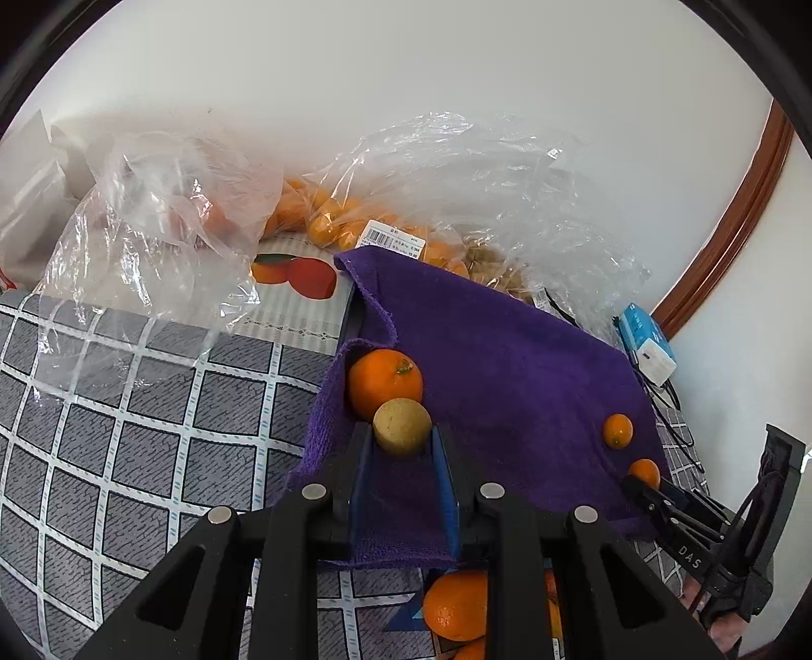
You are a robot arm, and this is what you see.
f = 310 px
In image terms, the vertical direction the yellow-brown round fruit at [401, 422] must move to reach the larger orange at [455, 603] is down.
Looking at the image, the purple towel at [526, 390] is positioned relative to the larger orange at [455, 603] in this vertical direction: up.
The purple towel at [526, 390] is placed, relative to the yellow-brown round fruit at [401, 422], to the right in this shot.
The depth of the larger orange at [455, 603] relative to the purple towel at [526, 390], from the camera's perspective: closer.
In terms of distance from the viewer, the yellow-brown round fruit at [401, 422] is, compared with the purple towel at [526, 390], closer.
